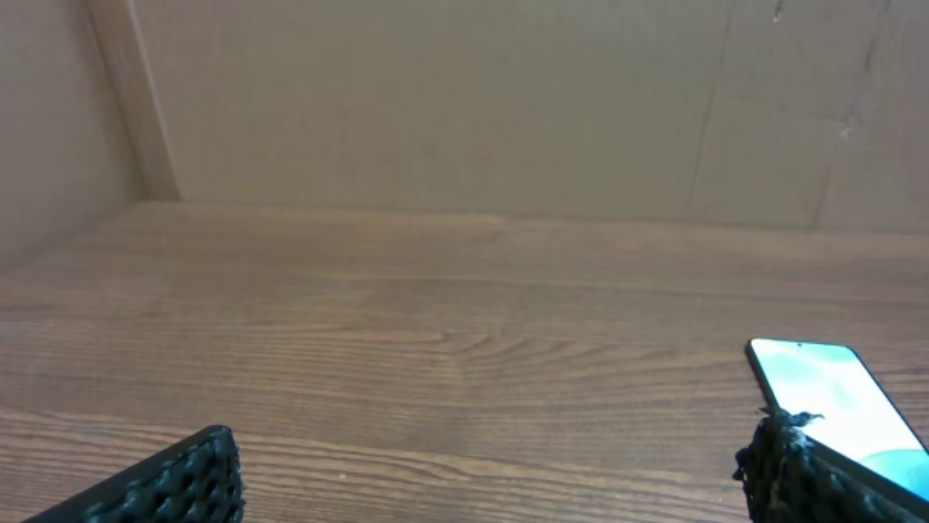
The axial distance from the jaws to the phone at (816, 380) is 21 centimetres.
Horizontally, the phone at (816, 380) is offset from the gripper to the right.
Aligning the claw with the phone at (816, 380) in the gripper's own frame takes 24 centimetres right and 14 centimetres down.
